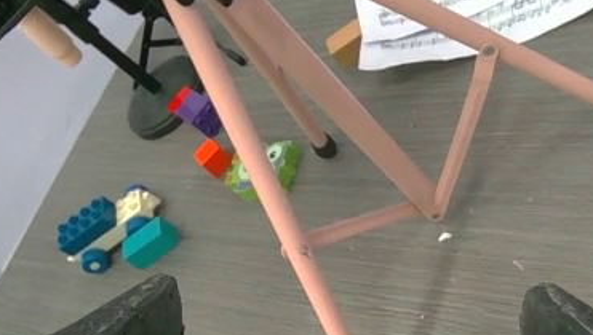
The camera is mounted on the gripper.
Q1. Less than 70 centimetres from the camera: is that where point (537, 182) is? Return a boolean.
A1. true

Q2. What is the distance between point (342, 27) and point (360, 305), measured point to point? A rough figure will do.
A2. 29 centimetres

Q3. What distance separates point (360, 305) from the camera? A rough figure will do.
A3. 52 centimetres

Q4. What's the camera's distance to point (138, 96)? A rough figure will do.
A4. 86 centimetres

